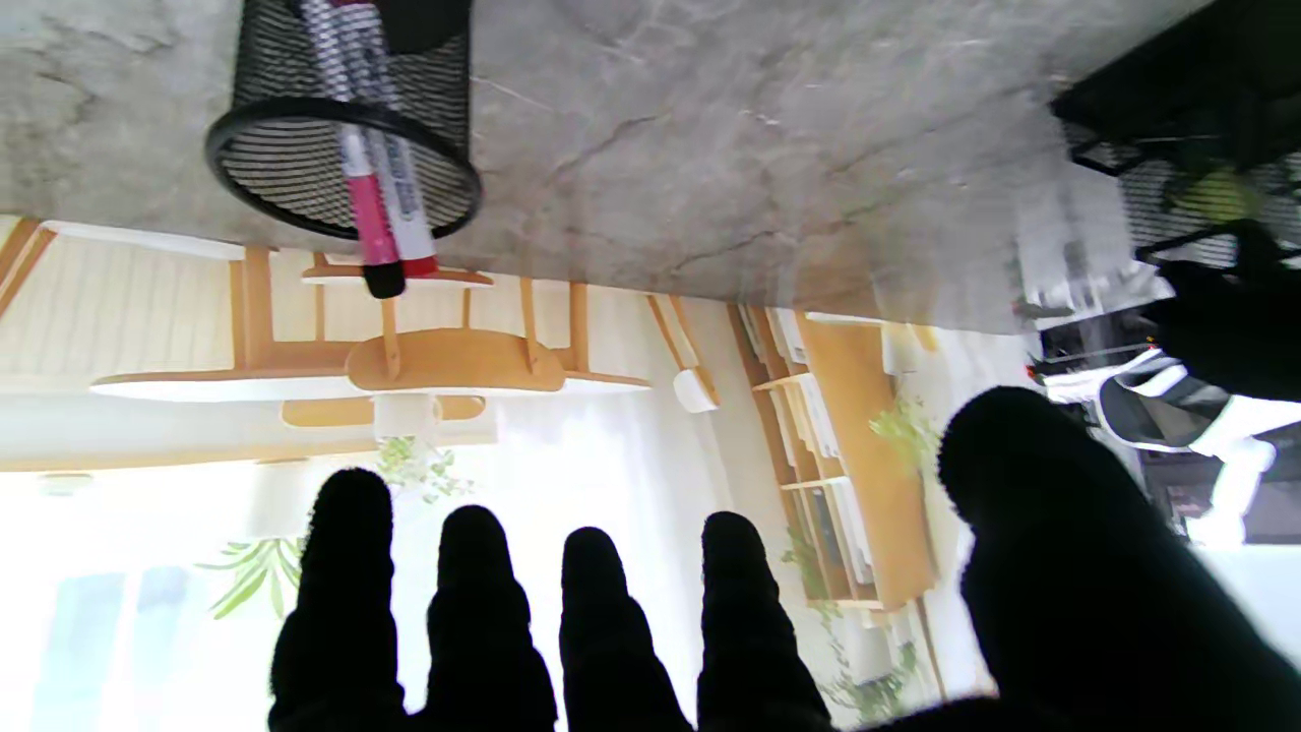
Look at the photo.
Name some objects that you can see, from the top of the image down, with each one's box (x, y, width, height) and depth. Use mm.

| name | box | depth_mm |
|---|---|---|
| black mesh pen holder | [205, 0, 277, 240] | 176 |
| pink marker | [302, 0, 104, 299] | 233 |
| black mesh basket | [1065, 123, 236, 145] | 316 |
| wooden bookshelf | [729, 305, 206, 306] | 613 |
| green potted plant | [869, 396, 71, 78] | 737 |

